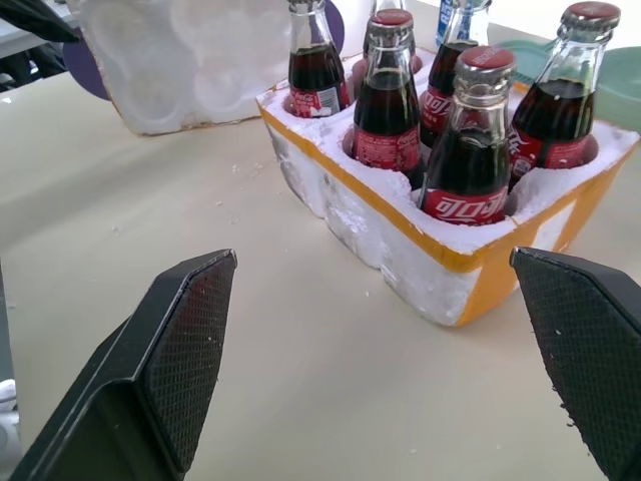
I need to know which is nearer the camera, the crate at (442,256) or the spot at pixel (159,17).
the crate at (442,256)
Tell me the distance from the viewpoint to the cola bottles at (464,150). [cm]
21.7 centimetres
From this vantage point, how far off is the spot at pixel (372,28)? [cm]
24.3 centimetres
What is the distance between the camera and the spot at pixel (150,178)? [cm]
47.6 centimetres
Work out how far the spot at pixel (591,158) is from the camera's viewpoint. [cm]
25.7 centimetres
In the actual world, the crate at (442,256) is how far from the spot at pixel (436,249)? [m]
0.005 metres
